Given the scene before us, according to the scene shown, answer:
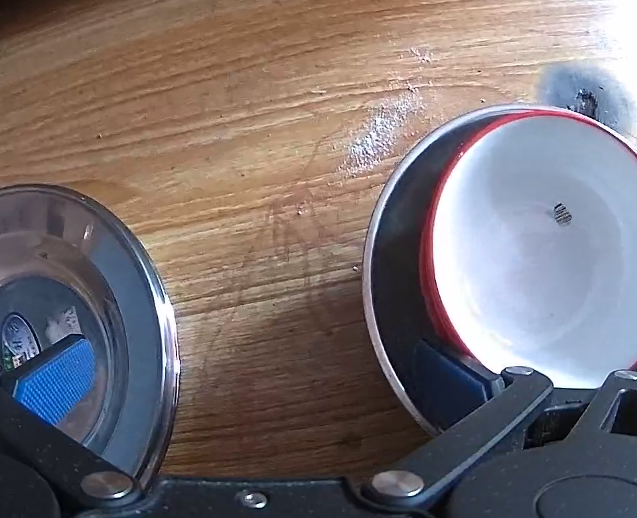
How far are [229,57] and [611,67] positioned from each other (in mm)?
214

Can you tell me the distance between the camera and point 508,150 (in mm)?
138

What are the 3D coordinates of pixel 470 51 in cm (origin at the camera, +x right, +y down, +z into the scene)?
(8.2, -10.6, 23.6)

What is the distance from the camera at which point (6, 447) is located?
0.064 meters

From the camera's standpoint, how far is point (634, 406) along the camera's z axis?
0.086m

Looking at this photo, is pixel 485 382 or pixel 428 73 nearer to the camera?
pixel 485 382

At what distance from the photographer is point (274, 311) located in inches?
7.95

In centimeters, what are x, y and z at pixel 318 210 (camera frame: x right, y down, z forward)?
(0.0, -2.1, 21.4)

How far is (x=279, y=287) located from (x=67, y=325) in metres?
0.094

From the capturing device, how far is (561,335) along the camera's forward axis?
14.0 cm

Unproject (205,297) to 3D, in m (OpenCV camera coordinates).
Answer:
(-0.047, 0.017, 0.205)

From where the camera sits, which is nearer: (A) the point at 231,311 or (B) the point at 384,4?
(A) the point at 231,311

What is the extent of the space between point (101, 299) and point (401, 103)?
16.2cm

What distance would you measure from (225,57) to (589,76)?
0.653ft

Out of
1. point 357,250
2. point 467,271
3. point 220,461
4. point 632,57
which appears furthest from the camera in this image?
point 632,57

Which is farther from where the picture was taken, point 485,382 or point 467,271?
point 467,271

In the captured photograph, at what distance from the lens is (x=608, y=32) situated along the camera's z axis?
23.5 cm

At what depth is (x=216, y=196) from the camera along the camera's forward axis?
8.65 inches

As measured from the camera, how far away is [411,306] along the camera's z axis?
144 millimetres

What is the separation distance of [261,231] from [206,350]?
5.6cm

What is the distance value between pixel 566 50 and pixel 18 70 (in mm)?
331

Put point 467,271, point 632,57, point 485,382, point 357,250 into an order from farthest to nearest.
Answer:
1. point 632,57
2. point 357,250
3. point 467,271
4. point 485,382

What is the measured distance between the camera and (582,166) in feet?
0.451
